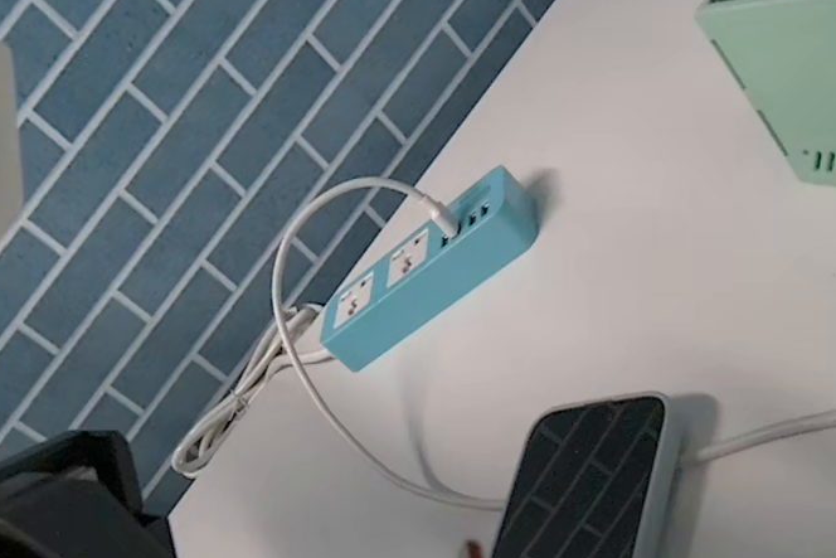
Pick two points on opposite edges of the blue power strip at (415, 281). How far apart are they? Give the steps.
Physical size ~ 16.3 cm
Edges: (327, 349), (529, 194)
Apparent size = sqrt((529 - 327)**2 + (349 - 194)**2) = 255 px
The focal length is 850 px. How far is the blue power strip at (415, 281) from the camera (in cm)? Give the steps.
Distance from the camera = focal length * physical size / apparent size = 850 * 16.3 / 255 = 54.3 cm
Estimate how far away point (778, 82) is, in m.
0.316
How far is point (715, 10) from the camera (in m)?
0.308
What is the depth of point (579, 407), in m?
0.353
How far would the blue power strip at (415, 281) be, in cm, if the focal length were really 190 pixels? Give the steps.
Distance from the camera = focal length * physical size / apparent size = 190 * 16.3 / 255 = 12.1 cm
